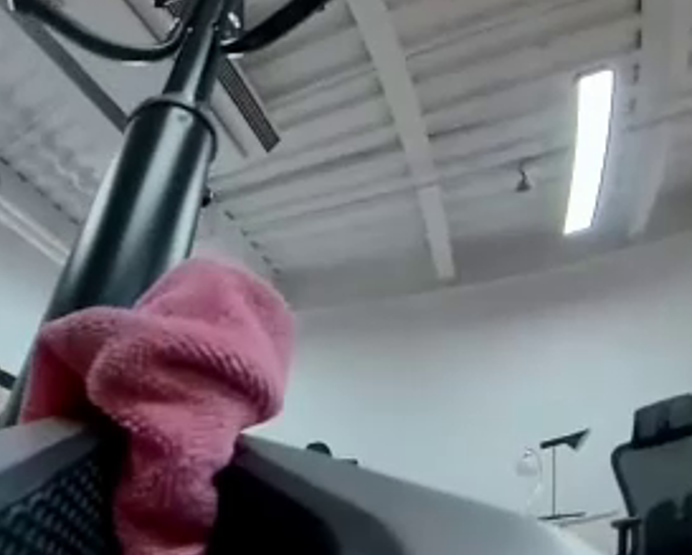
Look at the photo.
**Question:** Out of the cloth at 158,424 and the pole at 140,206, which one is the farther away?
**Answer:** the pole

**Question:** Determine whether the surface at 39,254 or the surface at 414,125 is closer to the camera.
**Answer:** the surface at 414,125

**Question:** Can you tell how far the surface at 368,54 is from the camera? Use m.
**Answer:** 2.06 m

**Question:** Between the surface at 31,41 and the surface at 155,188, which is at greater depth?
**Answer:** the surface at 31,41

**Question:** How far does the camera sit from the surface at 262,130? Use m.
**Answer:** 2.09 m

**Question:** What is the distance between the camera and the surface at 351,267? Use m.
**Answer:** 3.96 m

